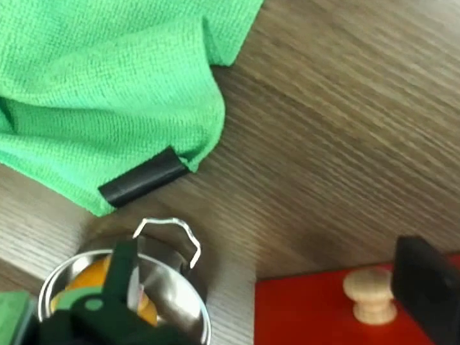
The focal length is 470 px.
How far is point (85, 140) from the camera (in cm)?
25.2
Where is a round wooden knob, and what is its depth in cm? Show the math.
Location: (366, 284)
Edges: (364, 269), (374, 324)
Span in the image = √((374 - 364)² + (324 - 269)²) = 56 px
Physical span ≈ 2.7 cm
Distance from the camera = focal length × physical span / span in the image = 470 × 2.7 / 56 = 22.7 cm
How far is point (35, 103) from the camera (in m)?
0.239
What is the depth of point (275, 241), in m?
0.270
